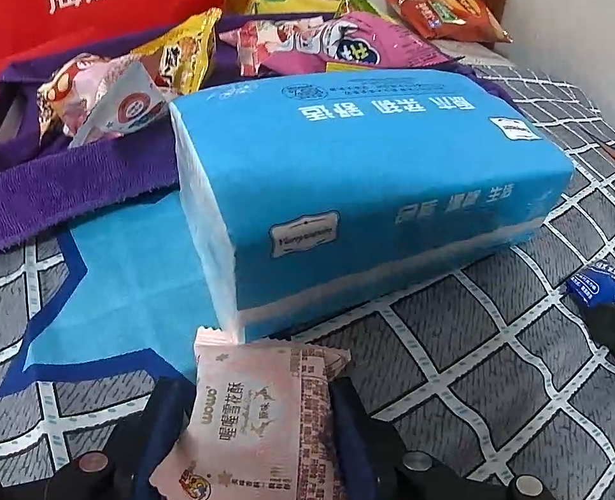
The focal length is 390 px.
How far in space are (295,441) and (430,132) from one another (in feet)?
0.352

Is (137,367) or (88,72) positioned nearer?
(137,367)

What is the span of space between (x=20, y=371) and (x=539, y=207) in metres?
0.222

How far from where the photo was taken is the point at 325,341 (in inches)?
5.34

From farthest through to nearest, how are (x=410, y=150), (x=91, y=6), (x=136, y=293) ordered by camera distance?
(x=91, y=6) → (x=136, y=293) → (x=410, y=150)

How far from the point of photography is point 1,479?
82mm

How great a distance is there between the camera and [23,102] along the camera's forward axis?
241 mm

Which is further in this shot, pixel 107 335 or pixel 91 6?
pixel 91 6

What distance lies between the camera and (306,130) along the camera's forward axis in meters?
0.120

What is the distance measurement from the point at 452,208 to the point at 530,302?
0.075 meters

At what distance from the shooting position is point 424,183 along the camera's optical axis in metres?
0.113

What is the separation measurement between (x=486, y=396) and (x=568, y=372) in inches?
1.85

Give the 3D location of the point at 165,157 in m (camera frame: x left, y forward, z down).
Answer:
(0.062, 0.164, -0.043)

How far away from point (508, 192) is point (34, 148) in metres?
0.252

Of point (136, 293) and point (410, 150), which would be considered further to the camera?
point (136, 293)

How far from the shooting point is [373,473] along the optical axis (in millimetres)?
70

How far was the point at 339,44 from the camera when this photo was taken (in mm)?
214

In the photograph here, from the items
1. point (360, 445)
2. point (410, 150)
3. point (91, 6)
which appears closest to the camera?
point (360, 445)

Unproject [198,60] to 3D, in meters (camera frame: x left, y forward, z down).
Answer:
(0.065, 0.224, -0.123)

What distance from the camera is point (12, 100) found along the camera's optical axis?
0.760 ft

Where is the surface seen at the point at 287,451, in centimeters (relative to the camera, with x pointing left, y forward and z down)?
(0.4, 8.9, 5.0)

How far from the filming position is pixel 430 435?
0.374 feet

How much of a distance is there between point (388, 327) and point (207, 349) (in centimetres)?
6.7
